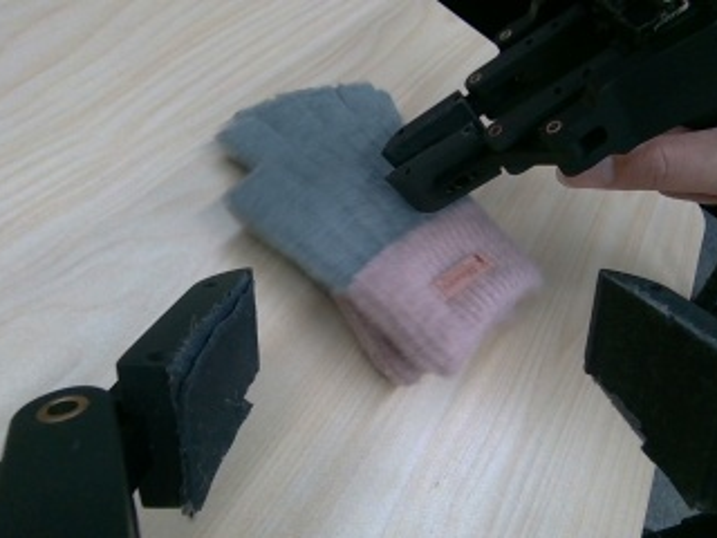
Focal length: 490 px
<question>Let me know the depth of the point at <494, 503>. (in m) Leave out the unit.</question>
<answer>0.197</answer>
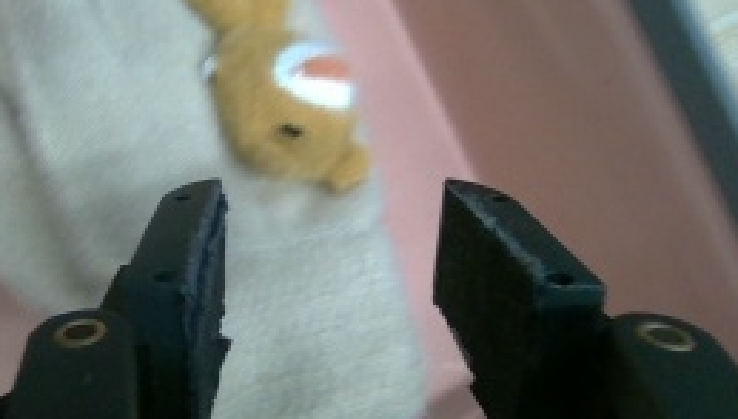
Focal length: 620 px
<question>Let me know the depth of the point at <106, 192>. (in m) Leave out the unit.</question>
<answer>0.129</answer>
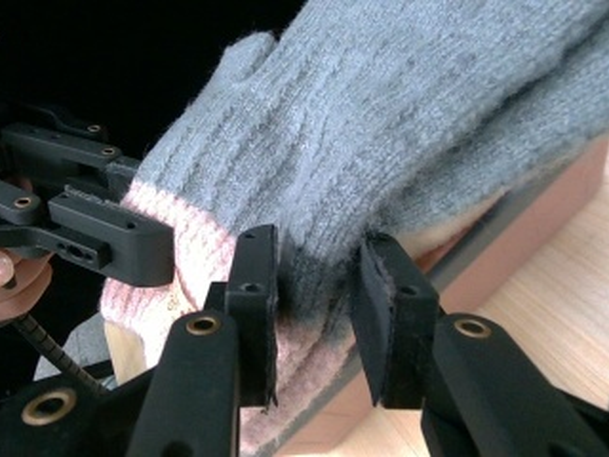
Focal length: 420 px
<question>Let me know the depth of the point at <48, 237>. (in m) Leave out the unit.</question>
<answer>0.125</answer>
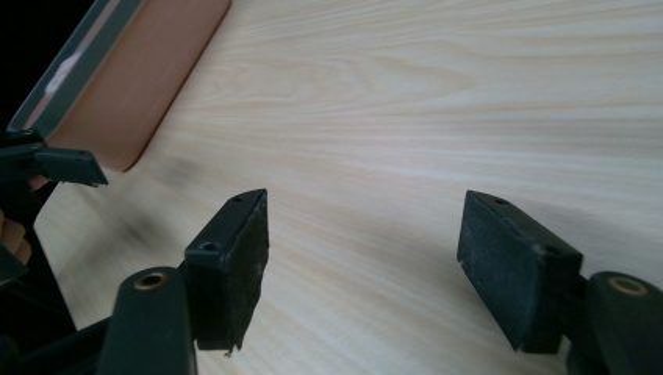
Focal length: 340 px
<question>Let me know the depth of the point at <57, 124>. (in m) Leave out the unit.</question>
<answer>0.299</answer>
